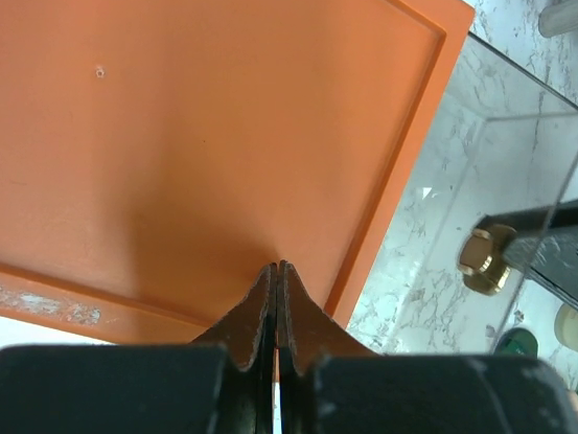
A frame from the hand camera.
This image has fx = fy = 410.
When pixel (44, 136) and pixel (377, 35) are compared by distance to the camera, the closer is pixel (44, 136).
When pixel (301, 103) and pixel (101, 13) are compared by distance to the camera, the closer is pixel (101, 13).
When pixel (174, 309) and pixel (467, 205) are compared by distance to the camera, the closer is pixel (174, 309).
